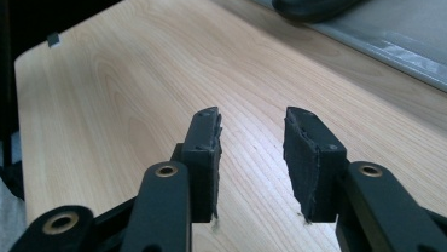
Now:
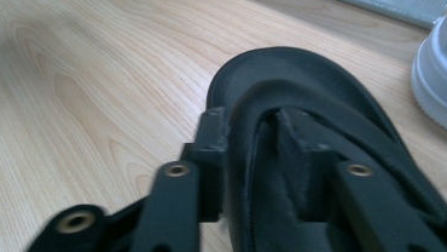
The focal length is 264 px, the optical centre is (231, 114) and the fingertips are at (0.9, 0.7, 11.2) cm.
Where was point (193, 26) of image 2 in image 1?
[269, 89]
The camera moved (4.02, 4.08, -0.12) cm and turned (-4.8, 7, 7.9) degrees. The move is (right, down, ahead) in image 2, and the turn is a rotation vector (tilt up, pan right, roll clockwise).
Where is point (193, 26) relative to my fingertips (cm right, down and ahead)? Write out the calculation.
Match in image 1: (269, 89)
Lens distortion: small
With the camera's turn undone = (269, 89) rotated by (4.8, -7, -7.9) degrees = (232, 64)
Parallax in x = 232 − 193 = 39 px
Pixels from centre = 232 − 231 = 1 px
Depth = (focal length × move right − pixels from centre × move ahead) ÷ parallax = (264 × 4.02 − 1 × (-0.12)) ÷ 39 = (1061.28 − (-0.12)) ÷ 39 = 1061.4 ÷ 39 = 27.2 cm
Right of the camera = (x − centre x) × depth ÷ focal length = (193 − 231) × 27.2 ÷ 264 = -3.9 cm
Down from the camera = (y − centre y) × depth ÷ focal length = (26 − 114) × 27.2 ÷ 264 = -9.1 cm
Offset = (right, down, depth) − fingertips = (-3.9, -9.1, 27.2) − (0.9, 0.7, 11.2) = (-4.8, -9.8, 16.0) cm
Between the fingers? no
